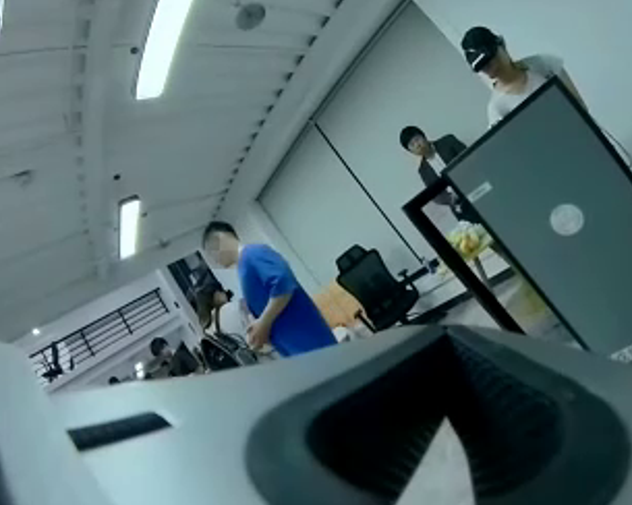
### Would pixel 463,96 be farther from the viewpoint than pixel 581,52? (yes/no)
yes

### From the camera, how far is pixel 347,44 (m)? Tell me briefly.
Close to 2.41 meters.

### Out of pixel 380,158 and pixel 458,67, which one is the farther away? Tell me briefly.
Pixel 380,158 is further.

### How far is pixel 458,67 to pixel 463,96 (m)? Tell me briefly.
About 0.24 meters apart.

